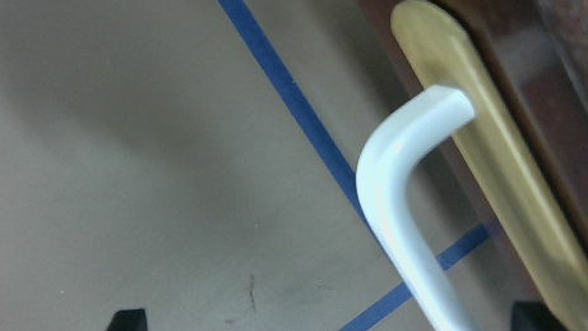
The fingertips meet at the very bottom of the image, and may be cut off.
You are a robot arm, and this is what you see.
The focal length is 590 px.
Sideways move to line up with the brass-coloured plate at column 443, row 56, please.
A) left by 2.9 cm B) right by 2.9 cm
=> B
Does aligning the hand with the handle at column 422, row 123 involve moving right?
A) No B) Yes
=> B
